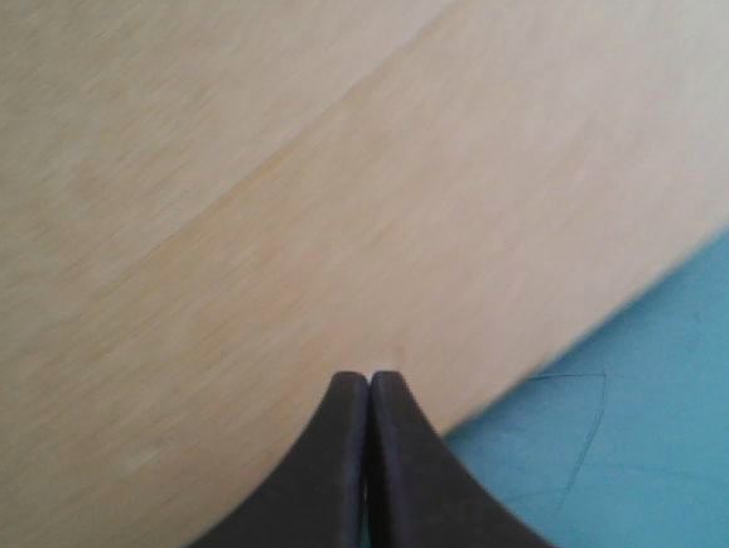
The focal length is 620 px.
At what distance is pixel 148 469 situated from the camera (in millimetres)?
209

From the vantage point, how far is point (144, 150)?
0.801ft

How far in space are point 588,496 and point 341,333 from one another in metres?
0.094

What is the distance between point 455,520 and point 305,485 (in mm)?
19

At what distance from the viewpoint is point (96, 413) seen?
216mm

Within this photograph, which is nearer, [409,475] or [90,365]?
[409,475]

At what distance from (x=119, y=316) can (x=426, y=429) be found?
163 mm

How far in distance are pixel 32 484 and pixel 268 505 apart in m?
0.172

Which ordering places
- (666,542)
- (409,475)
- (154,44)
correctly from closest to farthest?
(409,475), (666,542), (154,44)

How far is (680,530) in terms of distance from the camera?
194 millimetres

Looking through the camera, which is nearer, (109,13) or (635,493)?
(635,493)

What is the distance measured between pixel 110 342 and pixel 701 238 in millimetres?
212

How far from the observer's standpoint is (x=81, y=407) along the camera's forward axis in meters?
0.217

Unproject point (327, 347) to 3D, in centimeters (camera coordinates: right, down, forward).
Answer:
(-1.3, 2.6, 21.8)

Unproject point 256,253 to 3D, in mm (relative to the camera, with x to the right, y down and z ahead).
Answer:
(-40, -8, 229)

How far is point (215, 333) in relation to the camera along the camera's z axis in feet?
0.727

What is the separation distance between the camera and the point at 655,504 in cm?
19.7

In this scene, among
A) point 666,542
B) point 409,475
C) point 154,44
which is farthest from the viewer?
point 154,44

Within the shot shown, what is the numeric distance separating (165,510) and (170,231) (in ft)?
0.318

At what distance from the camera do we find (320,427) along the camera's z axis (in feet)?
0.313

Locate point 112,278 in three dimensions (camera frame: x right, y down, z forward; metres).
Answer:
(-0.092, 0.002, 0.230)

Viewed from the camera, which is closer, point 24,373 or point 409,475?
point 409,475

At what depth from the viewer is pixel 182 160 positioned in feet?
0.793
